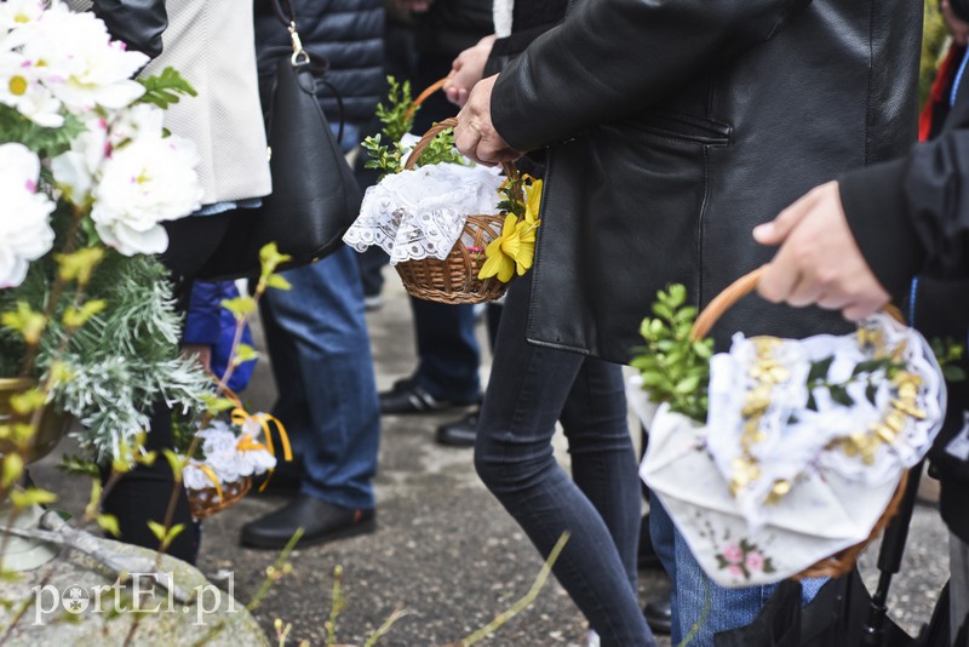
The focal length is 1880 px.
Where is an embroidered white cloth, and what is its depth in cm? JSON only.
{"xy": [793, 447], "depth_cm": 216.5}
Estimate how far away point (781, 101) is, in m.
2.59
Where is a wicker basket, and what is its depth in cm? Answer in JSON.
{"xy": [892, 508], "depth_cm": 225.8}
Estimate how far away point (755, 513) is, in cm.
217.6
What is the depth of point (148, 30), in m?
2.89
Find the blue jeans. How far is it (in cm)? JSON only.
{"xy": [325, 378], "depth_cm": 425.9}
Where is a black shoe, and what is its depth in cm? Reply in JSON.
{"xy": [310, 522], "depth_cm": 424.9}
